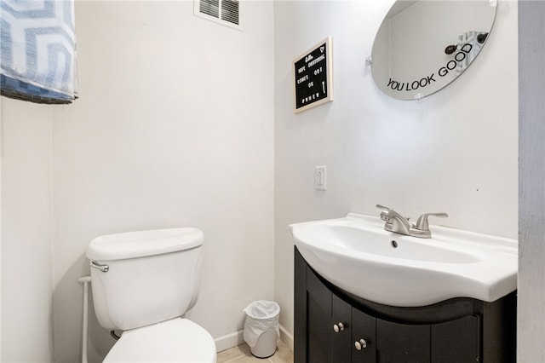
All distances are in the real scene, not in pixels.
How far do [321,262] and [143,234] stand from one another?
0.92m

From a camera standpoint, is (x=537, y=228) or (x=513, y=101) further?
(x=513, y=101)

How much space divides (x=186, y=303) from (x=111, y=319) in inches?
11.2

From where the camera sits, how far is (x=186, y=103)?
1.36 metres

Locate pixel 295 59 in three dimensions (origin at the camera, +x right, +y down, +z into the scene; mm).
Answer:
(132, -688, 1405)

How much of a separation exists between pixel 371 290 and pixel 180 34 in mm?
1479

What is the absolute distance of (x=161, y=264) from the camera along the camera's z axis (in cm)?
105

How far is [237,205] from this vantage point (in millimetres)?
1517

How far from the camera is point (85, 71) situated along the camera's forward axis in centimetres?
115

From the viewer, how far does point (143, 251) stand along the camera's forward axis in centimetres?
101

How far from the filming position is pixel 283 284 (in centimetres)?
155

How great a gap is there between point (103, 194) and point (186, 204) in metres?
0.38

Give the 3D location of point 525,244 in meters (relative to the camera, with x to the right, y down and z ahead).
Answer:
(0.30, 0.07, 0.29)

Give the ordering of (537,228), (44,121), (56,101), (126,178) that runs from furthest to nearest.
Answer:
(126,178), (44,121), (56,101), (537,228)

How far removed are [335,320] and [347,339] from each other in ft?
0.18

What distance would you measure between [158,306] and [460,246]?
3.64 ft

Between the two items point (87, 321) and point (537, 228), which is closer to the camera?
point (537, 228)

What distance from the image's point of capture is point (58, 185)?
1094 mm

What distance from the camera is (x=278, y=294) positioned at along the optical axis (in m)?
1.60

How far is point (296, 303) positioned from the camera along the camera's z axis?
2.92 feet

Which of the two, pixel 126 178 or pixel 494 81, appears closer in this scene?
pixel 494 81

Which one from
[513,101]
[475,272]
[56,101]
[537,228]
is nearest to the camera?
[537,228]

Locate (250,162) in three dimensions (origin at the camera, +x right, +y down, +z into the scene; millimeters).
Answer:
(-136, -120, 1558)
